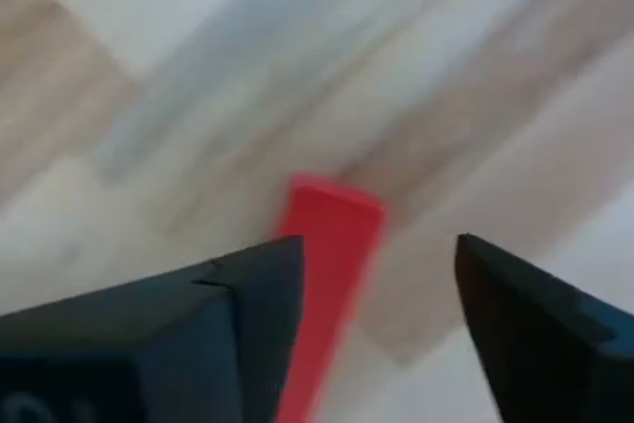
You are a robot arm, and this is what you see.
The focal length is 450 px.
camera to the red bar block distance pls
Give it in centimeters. 13.9 cm
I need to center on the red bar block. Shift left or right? left
